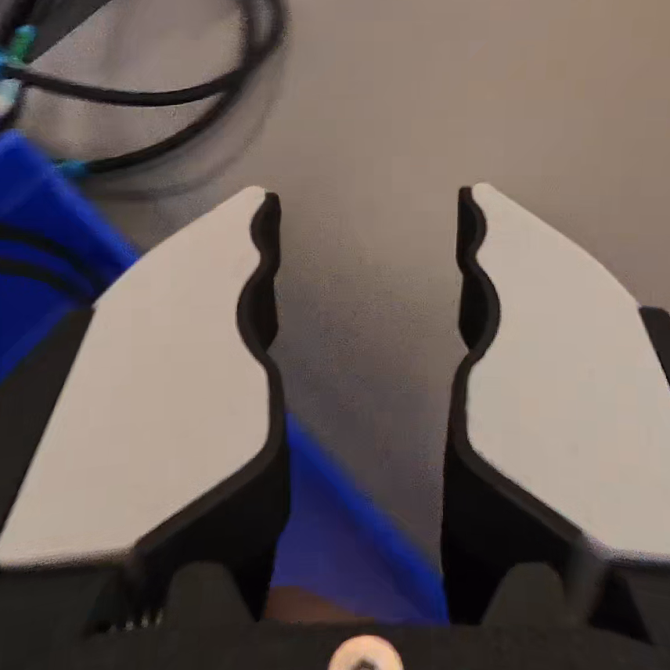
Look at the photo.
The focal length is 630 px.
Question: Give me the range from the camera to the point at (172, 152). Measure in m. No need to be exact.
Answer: ~0.35 meters

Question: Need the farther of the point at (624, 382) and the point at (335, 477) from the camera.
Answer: the point at (335, 477)

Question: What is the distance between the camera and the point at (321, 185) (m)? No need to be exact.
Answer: ~0.34 meters

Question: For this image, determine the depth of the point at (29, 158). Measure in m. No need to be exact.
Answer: ~0.26 meters

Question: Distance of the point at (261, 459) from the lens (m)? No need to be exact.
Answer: ~0.07 meters

